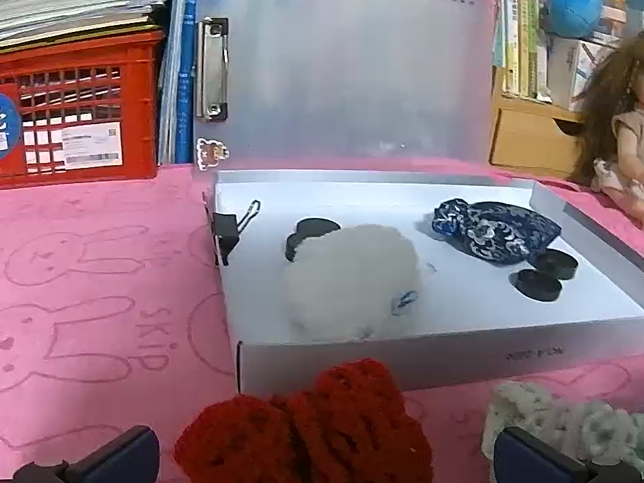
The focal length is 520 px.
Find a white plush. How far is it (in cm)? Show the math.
Location: (353, 284)
Endpoints: (285, 293), (420, 274)
Apparent size = sqrt((420 - 285)^2 + (293 - 274)^2) = 136 px
Real size: about 7.3 cm
Distance = focal length * real size / apparent size = 520 * 7.3 / 136 = 27.9 cm
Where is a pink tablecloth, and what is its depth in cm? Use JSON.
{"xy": [6, 312], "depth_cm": 26.6}
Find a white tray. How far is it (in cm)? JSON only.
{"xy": [471, 347], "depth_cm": 24.1}
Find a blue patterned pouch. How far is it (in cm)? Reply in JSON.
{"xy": [492, 232], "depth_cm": 35.4}
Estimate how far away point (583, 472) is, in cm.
9.1
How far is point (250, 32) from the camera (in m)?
0.43
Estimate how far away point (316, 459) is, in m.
0.16
